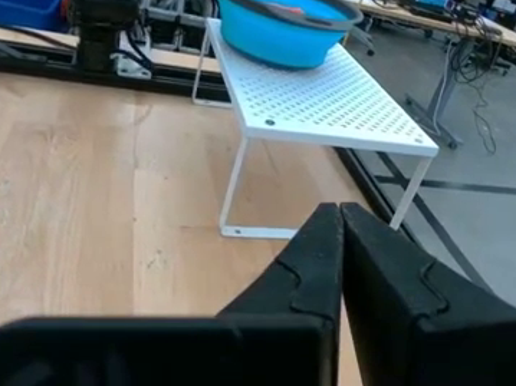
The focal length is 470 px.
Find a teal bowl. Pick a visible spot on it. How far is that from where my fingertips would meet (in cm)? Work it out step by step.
Where the fingertips would meet: at (336, 221), depth ≈ 10.9 cm
Teal bowl: at (282, 17), depth ≈ 49.9 cm
Ahead = object depth − fingertip depth = 49.9 − 10.9 = 39.0 cm
Right of the fingertips ≈ -2.0 cm
Down from the fingertips ≈ -15.2 cm
Straight-line distance = √(ahead² + right² + down²) = √(39.0² + (-2.0)² + (-15.2)²) = 41.9 cm
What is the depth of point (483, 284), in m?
1.93
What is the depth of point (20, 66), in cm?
65.5
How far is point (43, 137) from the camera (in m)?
0.55
